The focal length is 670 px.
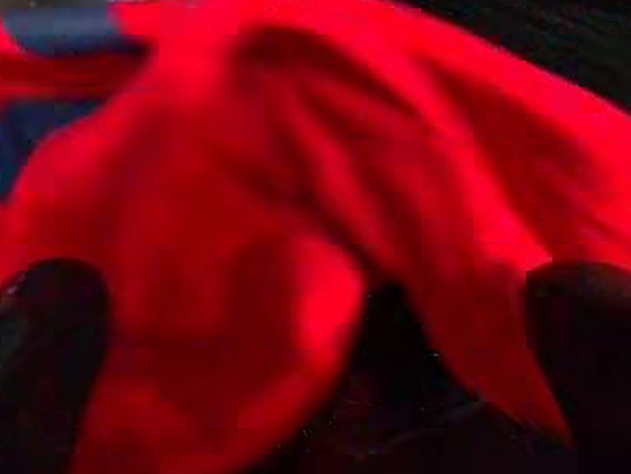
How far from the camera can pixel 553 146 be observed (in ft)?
0.385

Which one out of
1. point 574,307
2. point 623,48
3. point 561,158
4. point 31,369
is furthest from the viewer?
point 623,48

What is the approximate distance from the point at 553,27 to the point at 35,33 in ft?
0.624

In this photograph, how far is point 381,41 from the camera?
0.125 metres

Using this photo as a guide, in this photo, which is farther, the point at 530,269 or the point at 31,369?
the point at 530,269

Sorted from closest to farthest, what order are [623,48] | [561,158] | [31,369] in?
1. [31,369]
2. [561,158]
3. [623,48]

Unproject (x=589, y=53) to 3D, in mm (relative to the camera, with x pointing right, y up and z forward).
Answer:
(98, 66, 241)

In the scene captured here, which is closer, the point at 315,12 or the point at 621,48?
the point at 315,12

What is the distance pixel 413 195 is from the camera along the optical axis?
128 millimetres

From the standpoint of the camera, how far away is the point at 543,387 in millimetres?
107

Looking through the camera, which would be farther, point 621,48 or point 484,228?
point 621,48

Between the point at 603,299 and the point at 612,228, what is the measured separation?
0.032 meters

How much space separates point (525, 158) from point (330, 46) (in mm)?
42

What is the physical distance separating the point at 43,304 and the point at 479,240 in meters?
0.075

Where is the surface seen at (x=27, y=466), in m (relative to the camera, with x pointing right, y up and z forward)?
(-0.031, -0.025, 0.069)

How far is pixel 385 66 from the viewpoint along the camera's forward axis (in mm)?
125

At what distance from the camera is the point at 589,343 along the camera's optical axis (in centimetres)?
8.8

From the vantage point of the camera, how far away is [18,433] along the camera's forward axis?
0.223ft

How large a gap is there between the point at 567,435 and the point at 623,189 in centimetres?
4.4

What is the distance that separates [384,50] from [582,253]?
0.167 feet

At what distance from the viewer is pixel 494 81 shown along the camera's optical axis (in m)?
0.121

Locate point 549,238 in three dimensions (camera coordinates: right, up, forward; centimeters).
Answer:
(4.1, 0.0, 11.9)

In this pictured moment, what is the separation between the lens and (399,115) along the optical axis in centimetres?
12.7
